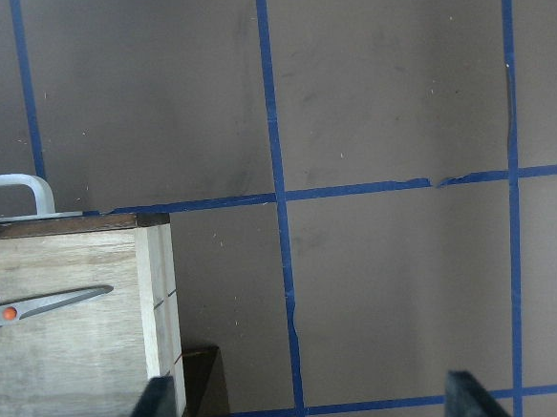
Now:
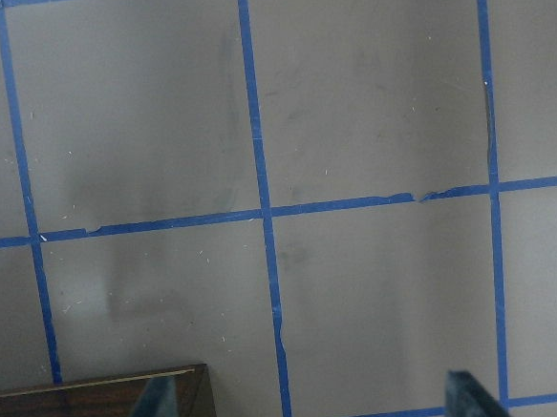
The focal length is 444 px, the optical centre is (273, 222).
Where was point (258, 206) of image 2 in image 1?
[272, 190]
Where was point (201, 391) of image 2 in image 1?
[213, 374]
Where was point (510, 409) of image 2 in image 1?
[524, 399]
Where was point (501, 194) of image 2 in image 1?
[520, 180]
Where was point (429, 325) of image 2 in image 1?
[443, 312]
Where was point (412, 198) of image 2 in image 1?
[429, 184]
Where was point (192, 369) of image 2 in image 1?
[204, 352]
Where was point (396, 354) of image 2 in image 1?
[410, 341]
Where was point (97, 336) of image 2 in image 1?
hidden
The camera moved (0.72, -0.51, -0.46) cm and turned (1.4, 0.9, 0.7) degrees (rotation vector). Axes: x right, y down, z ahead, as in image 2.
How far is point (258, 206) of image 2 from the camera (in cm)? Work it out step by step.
In image 1: (272, 190)
Lens distortion: small
Without the rotation = (272, 190) rotated by (-1.4, -0.9, -0.7) degrees = (265, 201)
Shift in x = 265 − 258 = 7 px, too small to triangulate
Estimated depth ≈ 46.2 cm
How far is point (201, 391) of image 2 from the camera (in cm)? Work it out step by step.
In image 1: (213, 374)
Lens distortion: small
Without the rotation = (213, 374) rotated by (-1.4, -0.9, -0.7) degrees = (207, 387)
Shift in x = 207 − 201 = 6 px, too small to triangulate
Estimated depth ≈ 46.7 cm
